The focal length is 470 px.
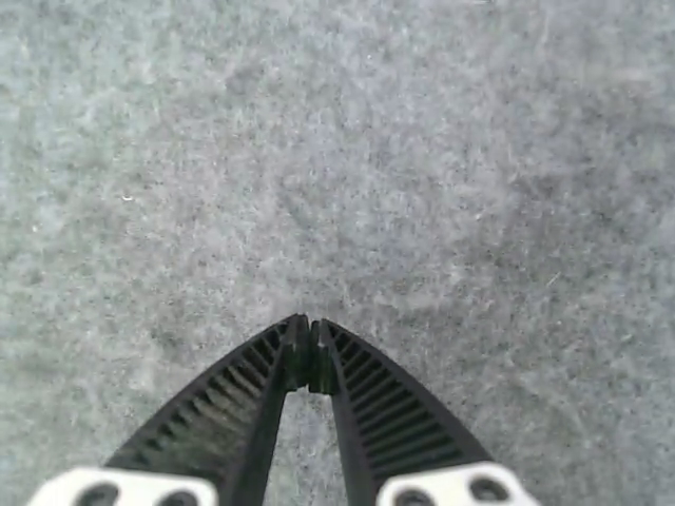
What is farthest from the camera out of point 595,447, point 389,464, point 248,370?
point 595,447

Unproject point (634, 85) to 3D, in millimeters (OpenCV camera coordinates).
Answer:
(89, -52, 149)

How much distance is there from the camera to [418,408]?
0.096 m

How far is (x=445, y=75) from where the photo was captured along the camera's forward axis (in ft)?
0.485

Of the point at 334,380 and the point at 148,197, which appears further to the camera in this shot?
the point at 148,197

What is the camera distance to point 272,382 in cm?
10.5

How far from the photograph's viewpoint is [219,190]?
14.2cm

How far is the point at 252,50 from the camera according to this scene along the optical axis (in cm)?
14.7

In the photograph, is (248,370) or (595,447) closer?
(248,370)

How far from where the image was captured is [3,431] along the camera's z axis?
0.132 m

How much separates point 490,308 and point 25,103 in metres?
0.152

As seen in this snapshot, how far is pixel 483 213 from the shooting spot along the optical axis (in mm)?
143

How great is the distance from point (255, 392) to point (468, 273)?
0.237 ft

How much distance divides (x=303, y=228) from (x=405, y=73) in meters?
0.058

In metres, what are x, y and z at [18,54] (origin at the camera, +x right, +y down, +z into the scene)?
(-0.101, -0.061, 0.145)

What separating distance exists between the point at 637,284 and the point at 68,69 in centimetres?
18.3

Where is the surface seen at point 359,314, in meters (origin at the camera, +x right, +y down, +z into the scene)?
(0.003, 0.018, 0.139)

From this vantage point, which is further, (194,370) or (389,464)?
(194,370)

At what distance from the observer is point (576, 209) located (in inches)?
5.66

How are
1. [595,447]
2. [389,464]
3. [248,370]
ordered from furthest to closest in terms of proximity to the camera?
[595,447]
[248,370]
[389,464]

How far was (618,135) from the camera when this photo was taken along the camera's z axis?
0.147 m

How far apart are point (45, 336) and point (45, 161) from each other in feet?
0.168

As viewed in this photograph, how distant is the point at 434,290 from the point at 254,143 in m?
0.069
